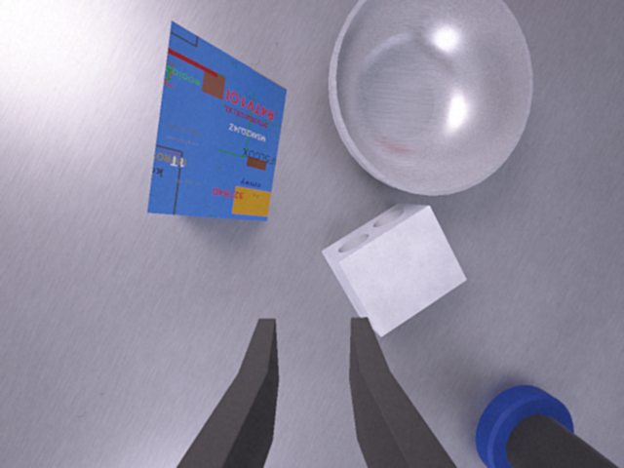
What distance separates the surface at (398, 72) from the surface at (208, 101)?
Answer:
15.3 centimeters.
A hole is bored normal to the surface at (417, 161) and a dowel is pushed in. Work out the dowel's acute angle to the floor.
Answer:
49°.
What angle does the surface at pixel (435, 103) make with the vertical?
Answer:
83°.
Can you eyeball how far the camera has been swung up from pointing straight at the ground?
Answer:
13°.
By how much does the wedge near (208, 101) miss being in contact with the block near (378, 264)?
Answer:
4.9 centimeters.
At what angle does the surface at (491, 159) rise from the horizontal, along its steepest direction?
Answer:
81°.
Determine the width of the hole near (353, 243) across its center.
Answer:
2.5 centimeters.
